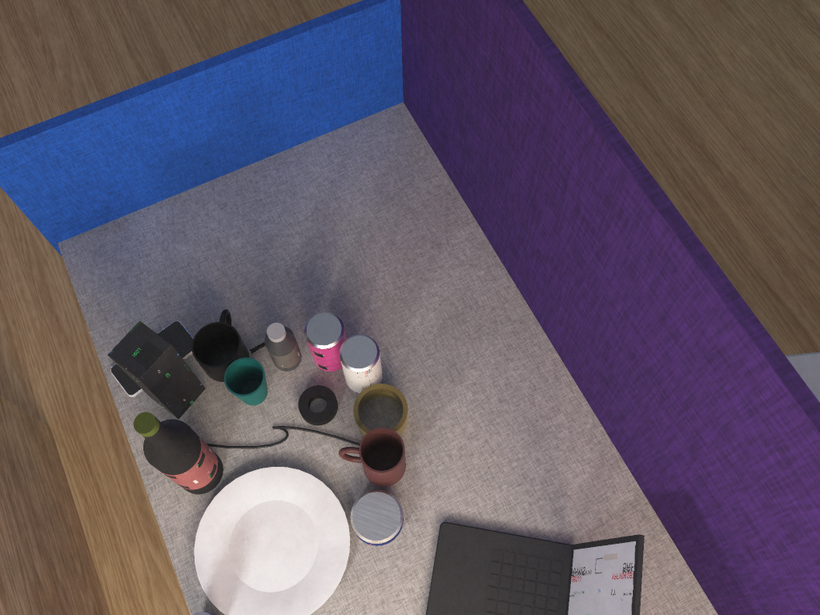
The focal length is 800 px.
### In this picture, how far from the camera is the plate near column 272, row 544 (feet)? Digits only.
4.2

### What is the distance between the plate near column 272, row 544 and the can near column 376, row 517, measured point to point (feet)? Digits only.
0.6

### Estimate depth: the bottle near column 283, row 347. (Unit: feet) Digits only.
4.3

